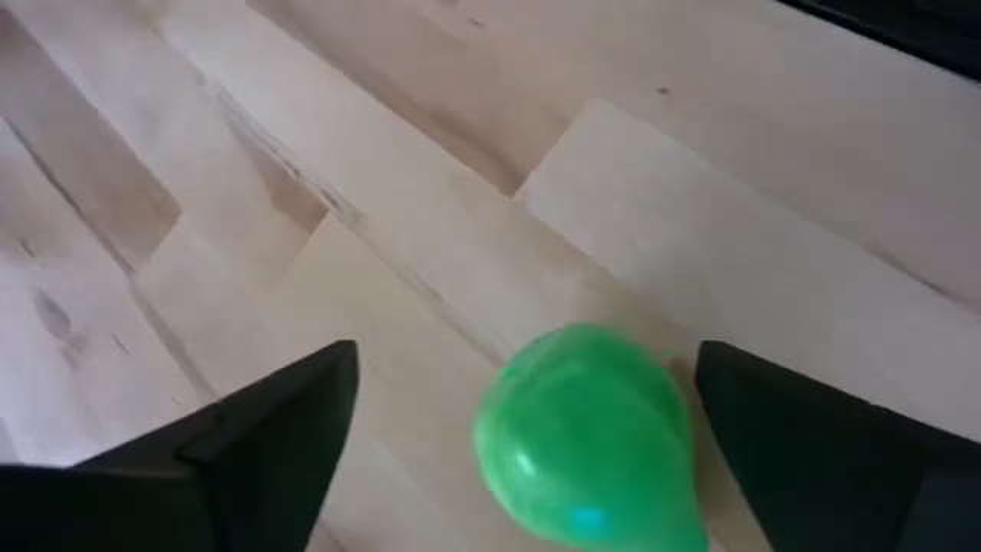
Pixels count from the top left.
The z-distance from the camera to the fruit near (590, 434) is 3.8 in.
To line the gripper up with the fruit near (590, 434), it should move 0.3 in to the right and 0.2 in down.
